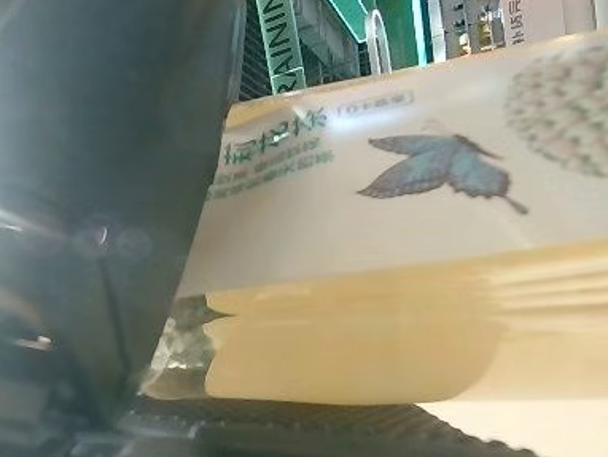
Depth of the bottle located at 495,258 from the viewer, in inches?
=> Close to 3.2 inches.
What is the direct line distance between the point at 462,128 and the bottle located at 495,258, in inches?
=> That's roughly 1.0 inches.
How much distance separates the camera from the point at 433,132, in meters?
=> Maybe 0.092 meters.
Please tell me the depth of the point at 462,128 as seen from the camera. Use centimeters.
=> 9.2 centimeters.
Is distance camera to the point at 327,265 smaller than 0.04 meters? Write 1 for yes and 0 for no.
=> 0
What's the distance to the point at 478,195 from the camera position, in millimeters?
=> The point at 478,195 sits about 85 millimeters away.
